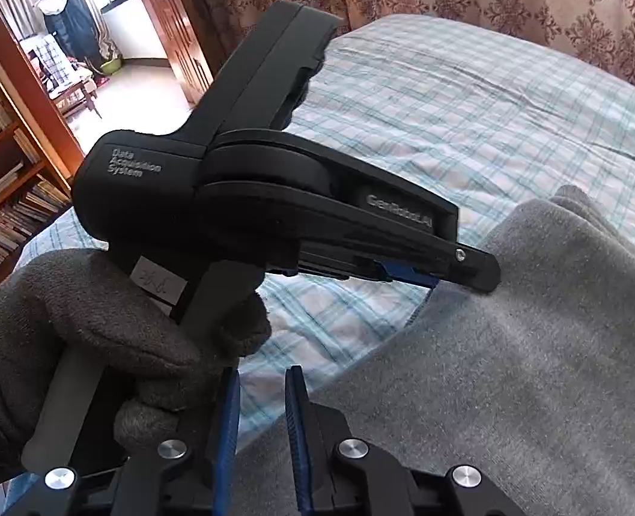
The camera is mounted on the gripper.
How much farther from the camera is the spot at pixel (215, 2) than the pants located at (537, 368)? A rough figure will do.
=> 1087 mm
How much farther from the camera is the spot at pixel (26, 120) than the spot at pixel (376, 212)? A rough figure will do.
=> 1252 mm
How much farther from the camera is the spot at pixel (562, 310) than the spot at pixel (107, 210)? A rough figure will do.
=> 79 mm
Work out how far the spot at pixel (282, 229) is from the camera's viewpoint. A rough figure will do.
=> 94 mm
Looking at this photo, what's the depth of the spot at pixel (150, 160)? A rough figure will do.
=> 94 mm
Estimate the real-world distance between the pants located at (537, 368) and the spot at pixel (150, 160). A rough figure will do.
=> 190 mm
